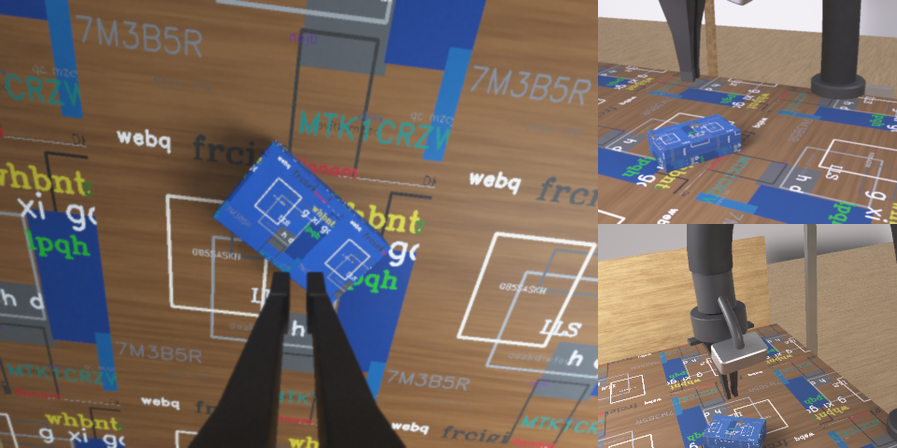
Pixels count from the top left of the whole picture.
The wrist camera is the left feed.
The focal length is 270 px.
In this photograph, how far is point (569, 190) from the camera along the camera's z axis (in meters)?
0.184

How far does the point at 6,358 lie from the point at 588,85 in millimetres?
479

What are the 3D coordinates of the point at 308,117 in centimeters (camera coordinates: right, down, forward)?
(0.6, -6.7, 17.2)

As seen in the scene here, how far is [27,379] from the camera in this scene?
0.246m

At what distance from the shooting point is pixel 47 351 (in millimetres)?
236

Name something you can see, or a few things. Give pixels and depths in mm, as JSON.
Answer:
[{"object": "box", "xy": [300, 223], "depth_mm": 164}]

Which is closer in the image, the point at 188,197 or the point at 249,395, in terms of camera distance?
the point at 249,395

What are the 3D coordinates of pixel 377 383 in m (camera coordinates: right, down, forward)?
(0.069, 0.140, 0.240)

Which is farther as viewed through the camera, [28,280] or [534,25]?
[28,280]

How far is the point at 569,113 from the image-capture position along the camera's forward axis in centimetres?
16.9

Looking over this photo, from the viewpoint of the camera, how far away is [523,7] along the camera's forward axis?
152 mm

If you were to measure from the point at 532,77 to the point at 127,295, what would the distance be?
0.314 meters

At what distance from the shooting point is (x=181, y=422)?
26.0cm

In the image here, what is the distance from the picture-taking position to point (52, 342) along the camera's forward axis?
23.2cm

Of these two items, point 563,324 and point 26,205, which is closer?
point 26,205

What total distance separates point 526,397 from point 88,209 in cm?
39.1

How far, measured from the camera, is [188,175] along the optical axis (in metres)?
0.185

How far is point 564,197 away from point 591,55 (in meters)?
0.085
